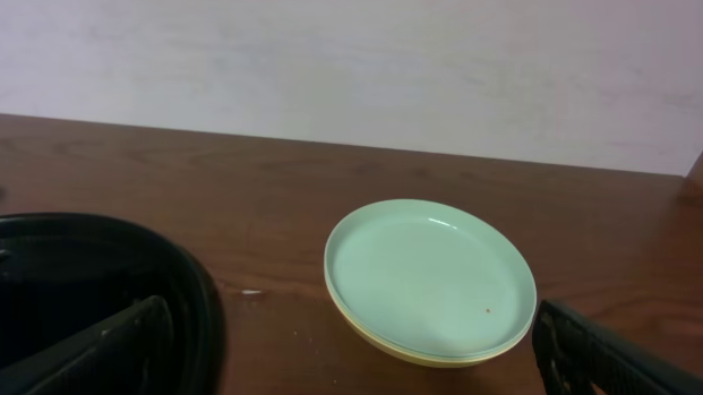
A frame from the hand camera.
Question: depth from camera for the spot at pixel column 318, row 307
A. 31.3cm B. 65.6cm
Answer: A.

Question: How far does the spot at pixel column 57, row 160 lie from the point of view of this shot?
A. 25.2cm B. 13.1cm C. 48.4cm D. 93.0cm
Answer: C.

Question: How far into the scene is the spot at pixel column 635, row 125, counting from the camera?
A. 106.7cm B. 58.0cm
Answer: B.

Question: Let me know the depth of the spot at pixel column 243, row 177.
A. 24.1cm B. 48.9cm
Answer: B.

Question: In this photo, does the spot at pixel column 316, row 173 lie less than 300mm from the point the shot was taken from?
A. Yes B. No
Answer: B.

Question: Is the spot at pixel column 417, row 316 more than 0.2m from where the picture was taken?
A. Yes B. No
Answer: A.

